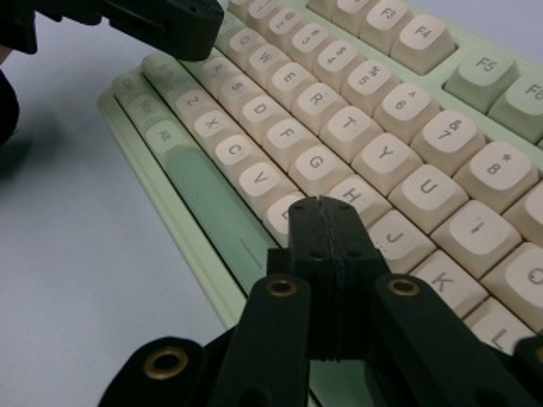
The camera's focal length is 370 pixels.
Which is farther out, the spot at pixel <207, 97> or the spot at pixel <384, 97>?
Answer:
the spot at pixel <207, 97>
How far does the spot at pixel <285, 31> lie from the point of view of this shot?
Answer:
about 16.7 cm
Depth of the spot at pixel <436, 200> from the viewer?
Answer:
about 11.0 cm
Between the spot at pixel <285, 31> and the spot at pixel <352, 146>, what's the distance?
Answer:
about 7.2 cm
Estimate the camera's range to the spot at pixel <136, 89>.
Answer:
about 18.3 cm
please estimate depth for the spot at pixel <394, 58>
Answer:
about 14.6 cm
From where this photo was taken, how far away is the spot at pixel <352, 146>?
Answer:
about 13.0 cm
